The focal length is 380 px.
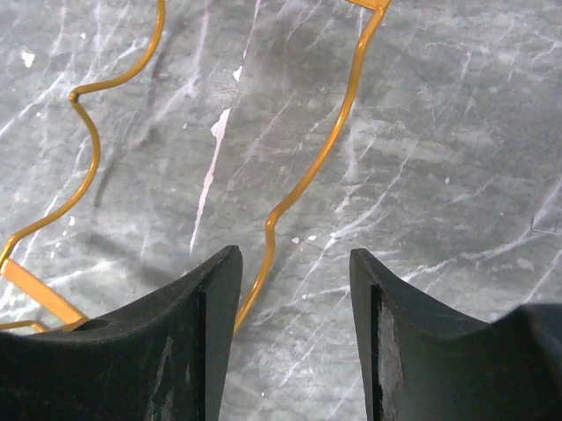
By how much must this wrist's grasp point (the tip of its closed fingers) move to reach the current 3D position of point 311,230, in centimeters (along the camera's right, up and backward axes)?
(1.3, 0.6, -8.7)

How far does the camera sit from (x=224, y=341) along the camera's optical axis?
123mm

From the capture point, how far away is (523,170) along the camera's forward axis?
0.200 metres

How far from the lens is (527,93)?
0.658 ft

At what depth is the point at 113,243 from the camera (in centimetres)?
28.1

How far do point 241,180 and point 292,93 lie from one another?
6.5 centimetres

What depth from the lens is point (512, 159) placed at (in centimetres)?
20.2

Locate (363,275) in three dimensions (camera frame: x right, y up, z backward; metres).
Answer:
(0.024, -0.019, -0.110)

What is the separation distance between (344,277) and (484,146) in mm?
111

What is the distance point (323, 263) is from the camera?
0.766ft

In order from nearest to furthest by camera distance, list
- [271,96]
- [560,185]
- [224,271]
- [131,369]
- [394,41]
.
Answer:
1. [131,369]
2. [224,271]
3. [560,185]
4. [394,41]
5. [271,96]

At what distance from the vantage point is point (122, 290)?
277 millimetres

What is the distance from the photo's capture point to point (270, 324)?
0.243 metres

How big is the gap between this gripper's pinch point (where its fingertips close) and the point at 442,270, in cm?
10.8

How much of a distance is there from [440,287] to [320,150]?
0.108 m

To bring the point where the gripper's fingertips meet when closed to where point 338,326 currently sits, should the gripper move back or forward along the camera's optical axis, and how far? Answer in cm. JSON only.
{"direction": "forward", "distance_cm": 8.0}

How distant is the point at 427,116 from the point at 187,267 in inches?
7.14

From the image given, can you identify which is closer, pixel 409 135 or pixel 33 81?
pixel 409 135

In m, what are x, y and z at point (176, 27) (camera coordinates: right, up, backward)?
(-0.073, 0.128, -0.271)

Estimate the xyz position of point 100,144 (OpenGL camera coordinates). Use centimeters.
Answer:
(-12.3, 4.5, -27.0)

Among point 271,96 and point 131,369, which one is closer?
point 131,369

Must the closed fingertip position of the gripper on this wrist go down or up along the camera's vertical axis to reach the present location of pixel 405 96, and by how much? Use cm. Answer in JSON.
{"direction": "up", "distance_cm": 8.6}

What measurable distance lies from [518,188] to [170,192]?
217 millimetres

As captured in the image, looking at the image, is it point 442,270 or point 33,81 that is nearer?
point 442,270

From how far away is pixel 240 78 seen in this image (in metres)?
0.255

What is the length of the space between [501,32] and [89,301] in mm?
323

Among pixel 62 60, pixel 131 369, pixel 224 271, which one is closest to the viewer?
pixel 131 369
